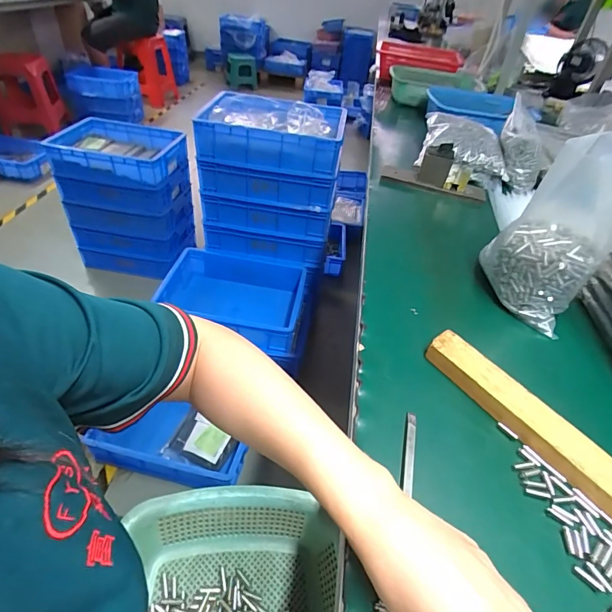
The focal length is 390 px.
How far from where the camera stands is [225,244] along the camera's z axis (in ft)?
4.149

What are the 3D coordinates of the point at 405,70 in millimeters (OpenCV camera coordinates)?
(319, -758, 1265)

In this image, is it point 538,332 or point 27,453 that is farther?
point 538,332

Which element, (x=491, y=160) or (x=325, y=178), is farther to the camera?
(x=325, y=178)

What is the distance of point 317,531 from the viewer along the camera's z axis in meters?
0.405

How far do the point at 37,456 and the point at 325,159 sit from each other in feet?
3.288

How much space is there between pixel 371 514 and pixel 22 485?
7.64 inches

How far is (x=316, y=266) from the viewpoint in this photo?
1.280 metres

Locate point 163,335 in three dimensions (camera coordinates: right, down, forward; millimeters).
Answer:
(-106, 22, 292)

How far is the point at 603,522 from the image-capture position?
1.088ft

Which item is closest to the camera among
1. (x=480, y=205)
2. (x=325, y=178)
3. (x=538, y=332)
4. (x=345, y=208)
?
(x=538, y=332)

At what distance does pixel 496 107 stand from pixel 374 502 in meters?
1.085

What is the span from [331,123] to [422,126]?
275 mm

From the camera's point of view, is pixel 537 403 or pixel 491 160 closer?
pixel 537 403

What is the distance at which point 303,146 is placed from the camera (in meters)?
1.042

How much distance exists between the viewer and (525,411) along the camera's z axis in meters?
0.377

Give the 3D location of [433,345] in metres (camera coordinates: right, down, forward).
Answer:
(0.143, 0.045, 0.439)

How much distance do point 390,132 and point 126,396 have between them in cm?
118.6

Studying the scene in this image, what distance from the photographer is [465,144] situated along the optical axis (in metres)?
0.800

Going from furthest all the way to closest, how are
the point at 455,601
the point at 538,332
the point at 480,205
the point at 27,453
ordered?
1. the point at 480,205
2. the point at 538,332
3. the point at 455,601
4. the point at 27,453

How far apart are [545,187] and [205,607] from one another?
1.913ft

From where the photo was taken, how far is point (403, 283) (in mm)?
627

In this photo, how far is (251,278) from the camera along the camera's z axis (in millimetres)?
1314
